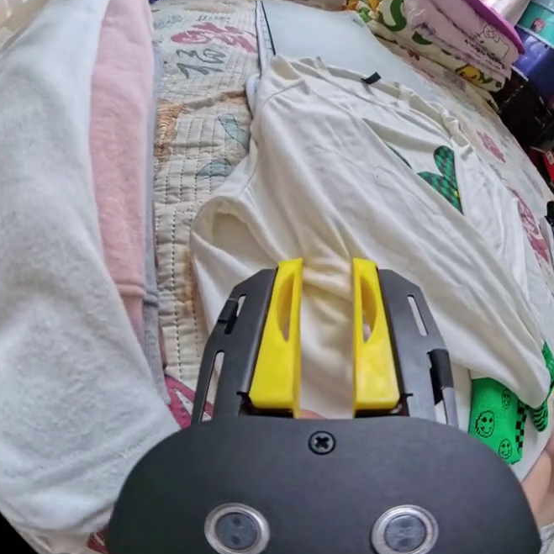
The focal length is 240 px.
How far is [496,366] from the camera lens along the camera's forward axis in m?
0.162

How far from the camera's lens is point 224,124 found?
0.879 ft

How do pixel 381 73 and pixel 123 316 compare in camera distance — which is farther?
pixel 381 73

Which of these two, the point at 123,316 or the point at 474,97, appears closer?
the point at 123,316

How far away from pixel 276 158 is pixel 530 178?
1118 mm

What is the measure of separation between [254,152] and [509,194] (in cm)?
57.0

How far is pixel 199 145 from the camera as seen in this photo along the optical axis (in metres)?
0.249

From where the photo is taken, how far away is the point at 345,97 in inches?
12.43

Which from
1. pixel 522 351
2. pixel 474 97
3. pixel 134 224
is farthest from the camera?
pixel 474 97

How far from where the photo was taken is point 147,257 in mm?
147

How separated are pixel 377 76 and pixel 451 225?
367mm

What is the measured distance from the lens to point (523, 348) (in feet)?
0.516

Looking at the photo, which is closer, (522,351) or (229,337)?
(229,337)

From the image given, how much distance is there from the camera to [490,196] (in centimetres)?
31.5

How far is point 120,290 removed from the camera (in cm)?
10.6

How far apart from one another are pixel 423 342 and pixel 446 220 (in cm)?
24.7

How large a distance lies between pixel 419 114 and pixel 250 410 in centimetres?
58.3

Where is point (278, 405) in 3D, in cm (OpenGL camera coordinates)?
(-0.1, -3.8, -6.5)

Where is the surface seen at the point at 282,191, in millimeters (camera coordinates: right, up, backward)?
(4, 87, -231)

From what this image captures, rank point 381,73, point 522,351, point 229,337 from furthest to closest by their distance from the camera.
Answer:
point 381,73
point 522,351
point 229,337

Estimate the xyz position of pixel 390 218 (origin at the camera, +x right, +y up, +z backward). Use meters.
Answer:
(0.117, 0.061, -0.220)

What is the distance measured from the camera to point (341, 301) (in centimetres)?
19.3

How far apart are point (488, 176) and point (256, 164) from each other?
492mm
